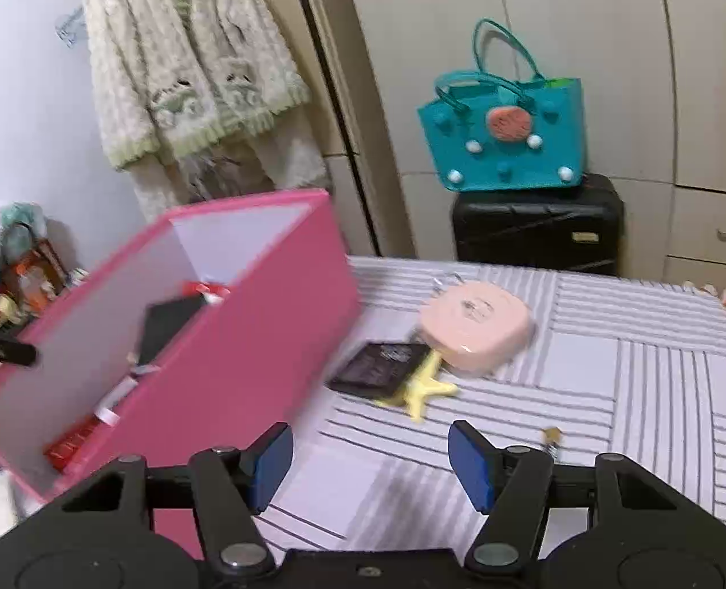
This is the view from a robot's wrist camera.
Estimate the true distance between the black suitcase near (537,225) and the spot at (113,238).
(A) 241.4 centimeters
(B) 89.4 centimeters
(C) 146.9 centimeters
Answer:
C
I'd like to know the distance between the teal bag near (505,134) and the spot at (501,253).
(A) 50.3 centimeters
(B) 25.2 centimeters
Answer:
B
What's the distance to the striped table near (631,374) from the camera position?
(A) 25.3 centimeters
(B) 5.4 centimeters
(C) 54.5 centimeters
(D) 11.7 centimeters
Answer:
A
